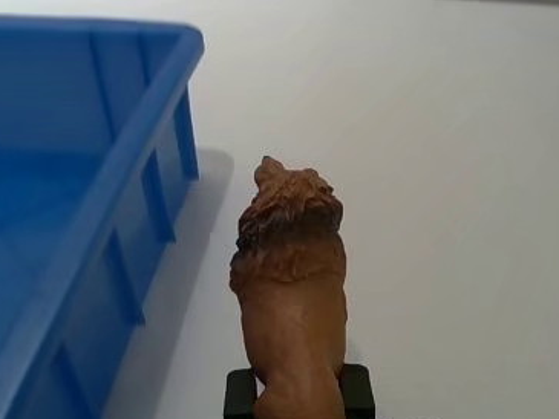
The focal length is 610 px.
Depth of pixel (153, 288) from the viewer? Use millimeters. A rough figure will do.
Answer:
248mm.
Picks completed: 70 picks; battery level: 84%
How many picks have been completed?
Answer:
70 picks have been completed.
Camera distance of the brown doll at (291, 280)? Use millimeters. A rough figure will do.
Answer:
161mm.
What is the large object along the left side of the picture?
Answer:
A blue plastic bin
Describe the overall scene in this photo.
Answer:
A brown, figurine-like object with a rough, textured top is between the dark tips of a gripper at the bottom of the view. A blue plastic bin stands on the left, and the surface around them is plain and whitish.
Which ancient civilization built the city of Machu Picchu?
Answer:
Machu Picchu was built by the Inca.
